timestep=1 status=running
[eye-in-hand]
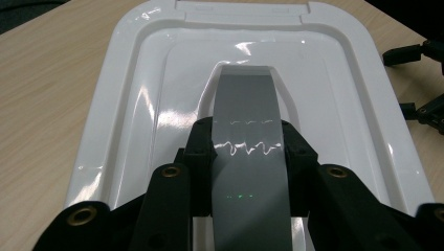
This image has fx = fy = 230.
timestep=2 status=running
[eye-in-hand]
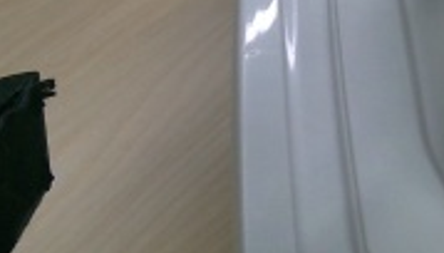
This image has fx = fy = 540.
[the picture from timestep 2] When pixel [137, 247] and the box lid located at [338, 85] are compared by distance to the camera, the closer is the box lid located at [338, 85].
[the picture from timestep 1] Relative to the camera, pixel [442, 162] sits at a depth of 28.0 centimeters.
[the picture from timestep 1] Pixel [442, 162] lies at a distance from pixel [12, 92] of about 53.6 centimeters.
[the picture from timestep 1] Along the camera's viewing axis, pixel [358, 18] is 38.0 centimeters out.
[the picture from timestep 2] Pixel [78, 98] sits 33.7 centimeters from the camera.
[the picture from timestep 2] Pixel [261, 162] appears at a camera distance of 17.9 centimeters.
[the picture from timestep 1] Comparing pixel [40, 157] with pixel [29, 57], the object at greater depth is pixel [29, 57].
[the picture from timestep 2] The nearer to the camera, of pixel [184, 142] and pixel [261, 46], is pixel [261, 46].
